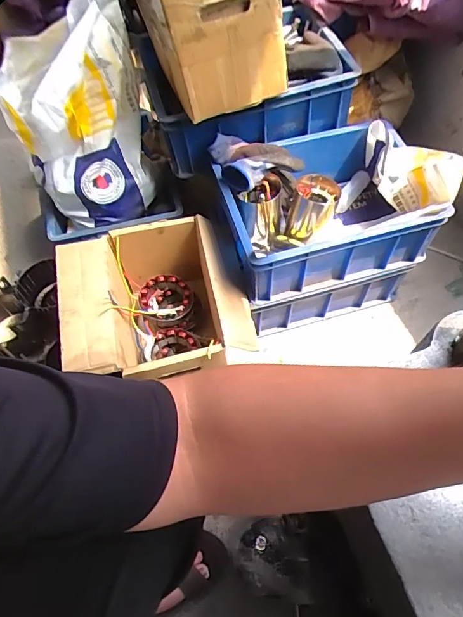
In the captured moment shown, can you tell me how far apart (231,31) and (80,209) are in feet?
1.50

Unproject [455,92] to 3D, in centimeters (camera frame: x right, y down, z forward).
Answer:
(57.8, -55.6, 106.9)

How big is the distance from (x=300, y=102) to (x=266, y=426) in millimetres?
731

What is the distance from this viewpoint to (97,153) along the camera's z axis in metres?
0.86

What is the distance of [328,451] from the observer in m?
0.25

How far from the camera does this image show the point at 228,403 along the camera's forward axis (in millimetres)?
277

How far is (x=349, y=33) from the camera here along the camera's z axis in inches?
36.87

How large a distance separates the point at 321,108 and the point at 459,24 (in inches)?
17.97

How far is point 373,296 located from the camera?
959 millimetres

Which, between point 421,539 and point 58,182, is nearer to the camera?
point 421,539

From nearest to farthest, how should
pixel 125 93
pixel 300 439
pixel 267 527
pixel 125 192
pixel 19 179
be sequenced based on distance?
pixel 300 439 → pixel 267 527 → pixel 125 93 → pixel 125 192 → pixel 19 179

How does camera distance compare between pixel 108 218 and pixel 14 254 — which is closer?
pixel 108 218

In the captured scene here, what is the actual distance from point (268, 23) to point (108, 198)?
0.45 m

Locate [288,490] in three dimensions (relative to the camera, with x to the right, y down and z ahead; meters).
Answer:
(0.037, 0.117, 0.264)

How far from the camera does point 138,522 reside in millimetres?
277

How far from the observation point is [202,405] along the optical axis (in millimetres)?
283

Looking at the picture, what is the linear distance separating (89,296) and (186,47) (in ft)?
1.43

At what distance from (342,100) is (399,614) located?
0.90m

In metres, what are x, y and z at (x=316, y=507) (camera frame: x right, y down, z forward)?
(0.058, 0.135, 0.279)

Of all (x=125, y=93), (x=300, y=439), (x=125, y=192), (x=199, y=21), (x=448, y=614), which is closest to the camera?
(x=300, y=439)

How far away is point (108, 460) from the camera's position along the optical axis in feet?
0.84

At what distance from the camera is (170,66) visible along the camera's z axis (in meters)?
0.76

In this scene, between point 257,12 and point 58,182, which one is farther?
point 58,182
